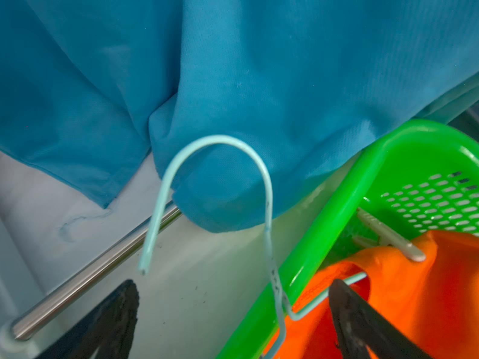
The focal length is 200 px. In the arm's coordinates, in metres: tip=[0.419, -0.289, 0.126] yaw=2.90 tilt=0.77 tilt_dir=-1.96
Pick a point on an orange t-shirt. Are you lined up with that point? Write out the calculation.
Orange t-shirt: pixel (453, 299)
Going straight down, the gripper lands at: (219, 265)
Error right in the image ≈ 0.177 m
Error up in the image ≈ -0.021 m
Image right, in the arm's axes = (cos(yaw), sin(yaw)) = (cos(2.90), sin(2.90)) = (-0.971, 0.239)
Image up, in the arm's axes = (-sin(yaw), cos(yaw)) = (-0.239, -0.971)
Move = error right × image right + error up × image up = 0.177 × (-0.971, 0.239) + (-0.021) × (-0.239, -0.971) = (-0.167, 0.063) m
New position = tip + move = (0.419, -0.289) + (-0.167, 0.063) = (0.252, -0.226) m
Distance to move = √((-0.167)² + 0.063²) = 0.178 m
Lined up (within 0.02 m)? 0.178 ≥ 0.02, so no
